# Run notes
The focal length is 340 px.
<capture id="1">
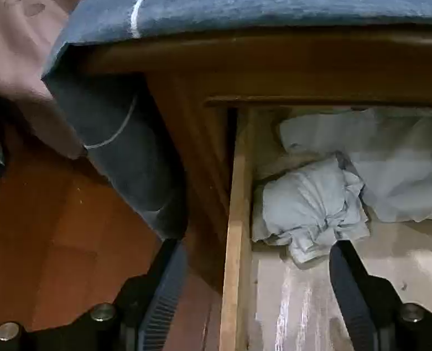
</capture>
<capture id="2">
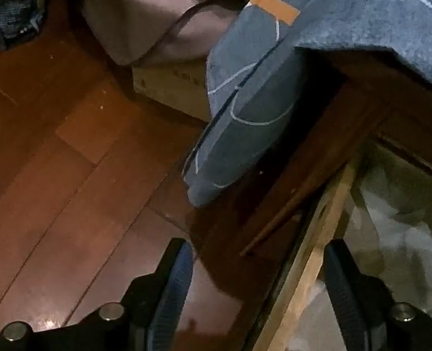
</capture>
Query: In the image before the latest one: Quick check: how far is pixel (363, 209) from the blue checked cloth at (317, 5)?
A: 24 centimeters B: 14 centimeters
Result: A: 24 centimeters
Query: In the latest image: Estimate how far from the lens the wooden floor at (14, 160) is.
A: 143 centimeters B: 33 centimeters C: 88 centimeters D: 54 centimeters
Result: D: 54 centimeters
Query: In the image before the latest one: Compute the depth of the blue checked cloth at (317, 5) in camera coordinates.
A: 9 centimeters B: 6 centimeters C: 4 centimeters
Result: A: 9 centimeters
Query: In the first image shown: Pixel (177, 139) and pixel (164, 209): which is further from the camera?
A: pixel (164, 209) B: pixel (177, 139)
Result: A: pixel (164, 209)
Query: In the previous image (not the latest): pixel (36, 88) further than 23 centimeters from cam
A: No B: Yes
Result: B: Yes
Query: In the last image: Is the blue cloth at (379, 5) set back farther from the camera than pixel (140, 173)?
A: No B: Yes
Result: A: No
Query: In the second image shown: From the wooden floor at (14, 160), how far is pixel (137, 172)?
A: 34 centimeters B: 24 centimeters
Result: B: 24 centimeters
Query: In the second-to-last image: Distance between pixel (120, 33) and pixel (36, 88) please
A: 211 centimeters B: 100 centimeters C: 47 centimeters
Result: C: 47 centimeters
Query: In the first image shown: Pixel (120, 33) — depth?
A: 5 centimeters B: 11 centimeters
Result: B: 11 centimeters
